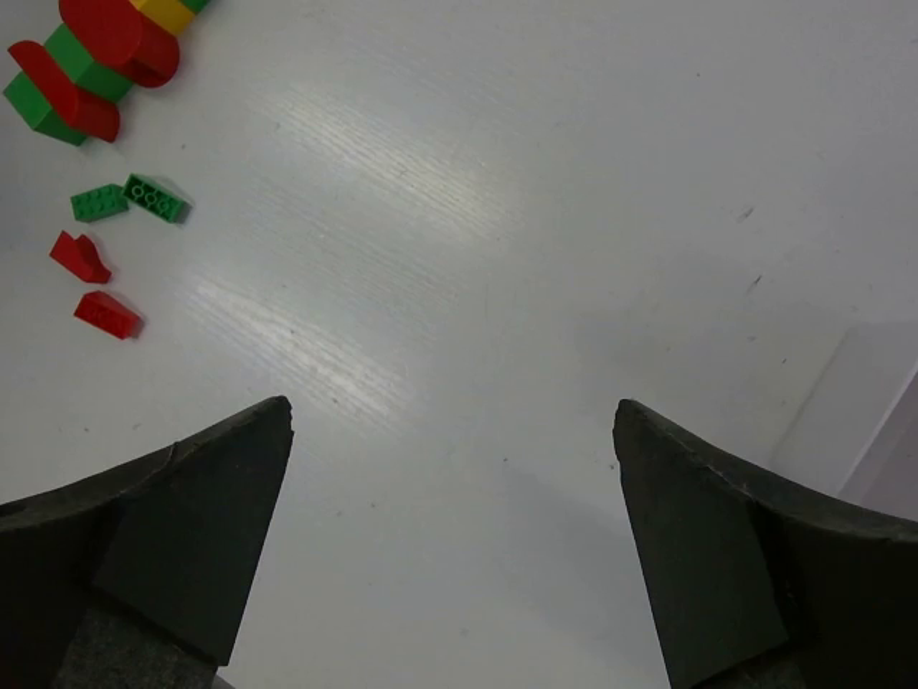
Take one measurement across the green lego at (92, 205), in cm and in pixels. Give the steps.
Actual span ≈ 3.4 cm
Opposite edges: (74, 212), (123, 195)
Span in pixels = √((123 - 74)² + (212 - 195)²) = 52 px
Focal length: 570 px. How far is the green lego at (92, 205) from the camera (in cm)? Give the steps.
Distance from the camera = focal length × actual span / span in pixels = 570 × 3.4 / 52 = 37.3 cm
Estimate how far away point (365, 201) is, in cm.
32.8
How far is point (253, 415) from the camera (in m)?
0.128
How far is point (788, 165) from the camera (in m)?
0.288
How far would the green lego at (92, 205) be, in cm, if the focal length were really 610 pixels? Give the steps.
Distance from the camera = focal length × actual span / span in pixels = 610 × 3.4 / 52 = 39.9 cm
